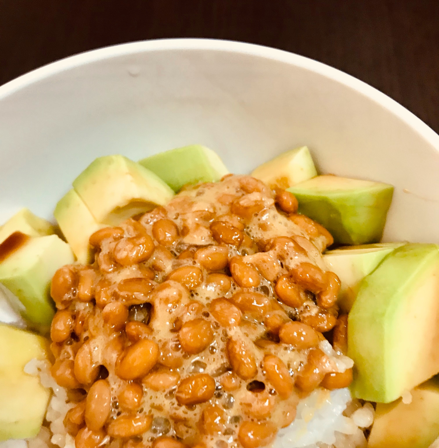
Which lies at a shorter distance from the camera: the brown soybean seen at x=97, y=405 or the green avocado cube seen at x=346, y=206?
brown soybean
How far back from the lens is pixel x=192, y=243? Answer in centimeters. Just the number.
15.1
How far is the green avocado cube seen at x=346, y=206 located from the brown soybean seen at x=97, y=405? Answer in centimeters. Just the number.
7.5
